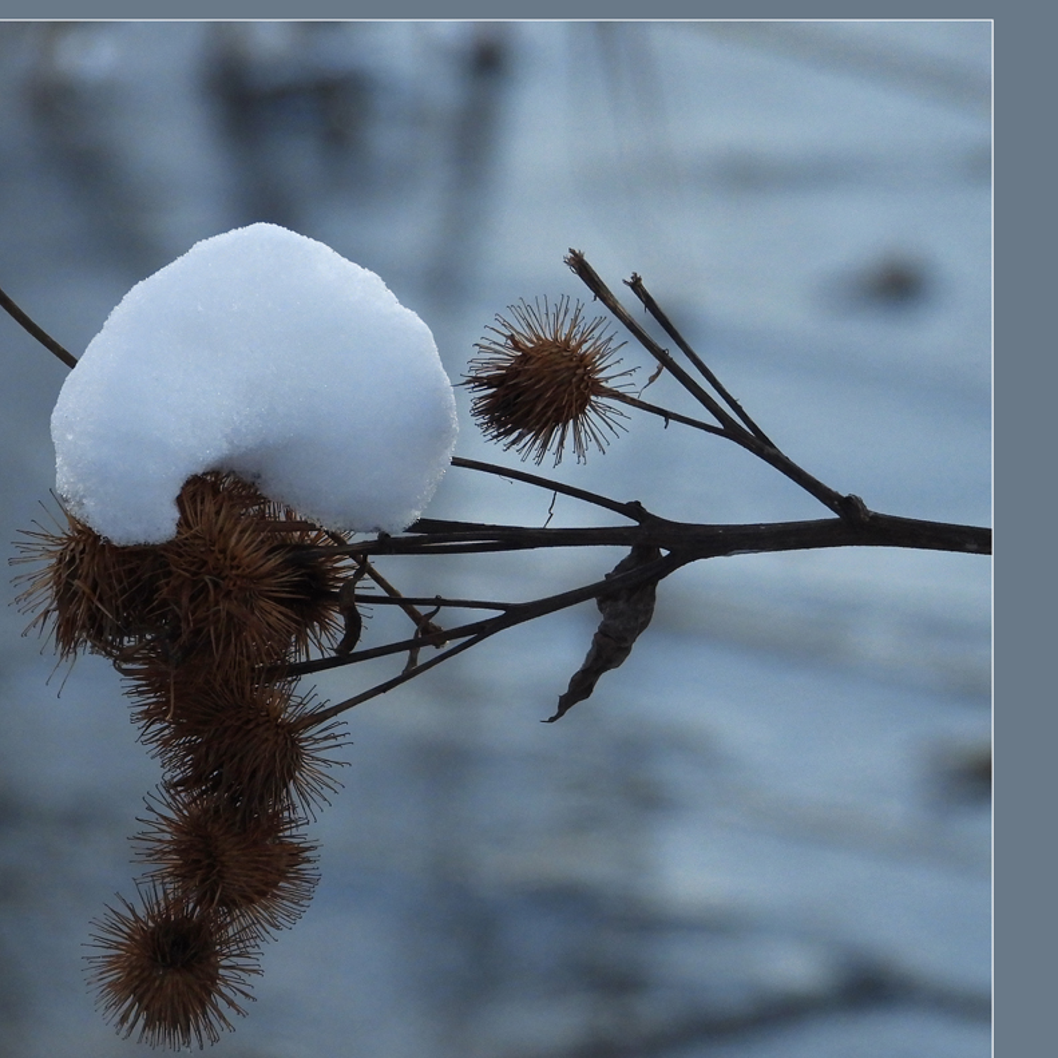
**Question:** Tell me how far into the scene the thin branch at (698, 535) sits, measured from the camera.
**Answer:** 29.2 centimeters

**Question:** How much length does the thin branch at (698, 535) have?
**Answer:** 9.9 centimeters

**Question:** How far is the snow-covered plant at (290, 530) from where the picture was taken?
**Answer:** 27.1 centimeters

